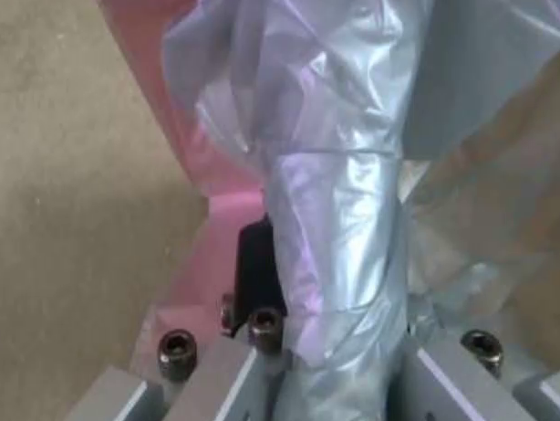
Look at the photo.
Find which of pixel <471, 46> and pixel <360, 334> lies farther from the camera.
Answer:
Pixel <471, 46>
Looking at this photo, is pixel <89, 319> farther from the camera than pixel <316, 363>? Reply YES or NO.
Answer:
YES
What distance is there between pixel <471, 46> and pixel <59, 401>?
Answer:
33.9 centimetres
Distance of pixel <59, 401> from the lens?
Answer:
33.7 centimetres
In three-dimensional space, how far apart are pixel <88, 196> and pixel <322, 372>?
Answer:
33.8 centimetres
